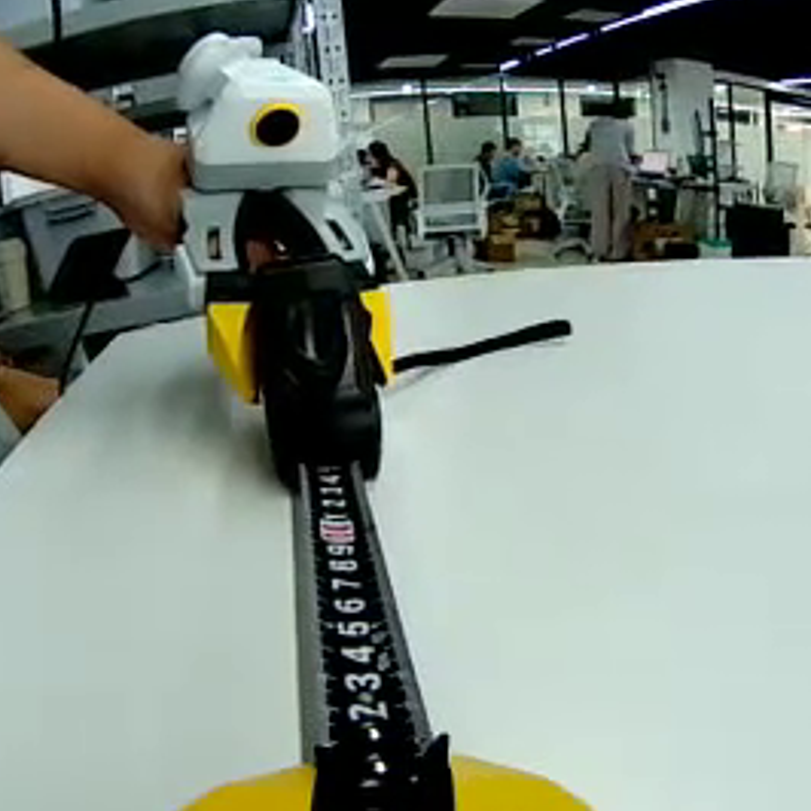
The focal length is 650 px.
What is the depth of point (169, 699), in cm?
15.2
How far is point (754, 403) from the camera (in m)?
0.29
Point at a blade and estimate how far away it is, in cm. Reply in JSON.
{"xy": [367, 730], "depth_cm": 12.4}
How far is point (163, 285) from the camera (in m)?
1.10
